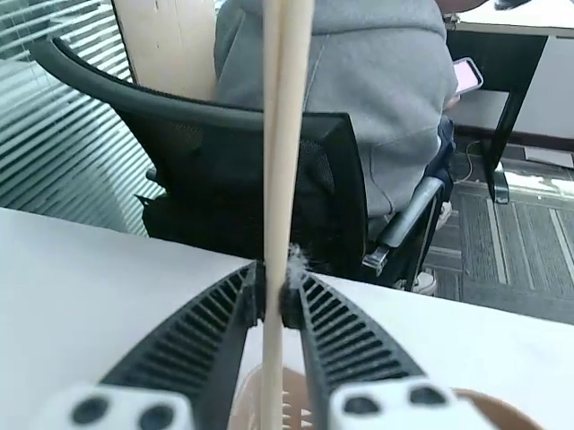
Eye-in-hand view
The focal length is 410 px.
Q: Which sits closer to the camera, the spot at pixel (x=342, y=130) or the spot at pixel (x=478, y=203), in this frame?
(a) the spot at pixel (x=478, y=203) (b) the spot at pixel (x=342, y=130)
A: (b)
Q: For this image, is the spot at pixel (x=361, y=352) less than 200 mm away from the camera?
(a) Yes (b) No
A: (a)
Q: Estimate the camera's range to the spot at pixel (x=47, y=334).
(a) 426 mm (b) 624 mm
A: (a)
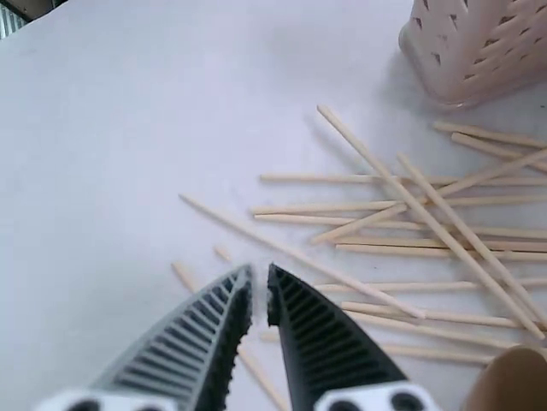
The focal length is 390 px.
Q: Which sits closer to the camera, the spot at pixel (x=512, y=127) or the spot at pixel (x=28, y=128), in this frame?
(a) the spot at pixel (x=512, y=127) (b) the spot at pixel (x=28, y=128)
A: (a)
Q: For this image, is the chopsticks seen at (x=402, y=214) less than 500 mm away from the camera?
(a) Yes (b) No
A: (a)
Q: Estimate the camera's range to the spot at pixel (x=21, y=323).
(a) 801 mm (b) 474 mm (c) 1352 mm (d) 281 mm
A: (d)
